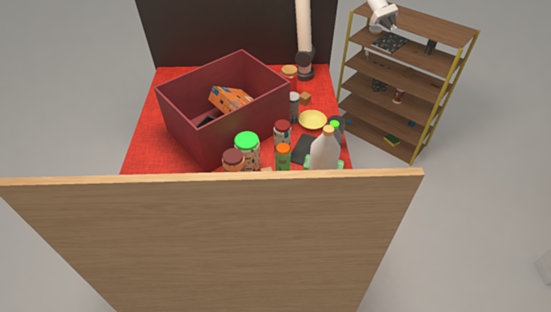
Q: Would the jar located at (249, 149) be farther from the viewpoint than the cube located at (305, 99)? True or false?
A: false
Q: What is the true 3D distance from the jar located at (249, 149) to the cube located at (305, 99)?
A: 0.44 metres
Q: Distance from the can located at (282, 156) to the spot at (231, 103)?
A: 0.33 metres
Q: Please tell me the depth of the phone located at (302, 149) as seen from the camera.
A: 1.33 metres
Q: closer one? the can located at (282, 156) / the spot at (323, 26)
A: the can located at (282, 156)
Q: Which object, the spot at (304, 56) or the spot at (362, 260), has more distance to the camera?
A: the spot at (304, 56)
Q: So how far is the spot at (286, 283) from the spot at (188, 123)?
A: 0.61 metres
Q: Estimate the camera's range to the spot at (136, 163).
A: 1.29 metres
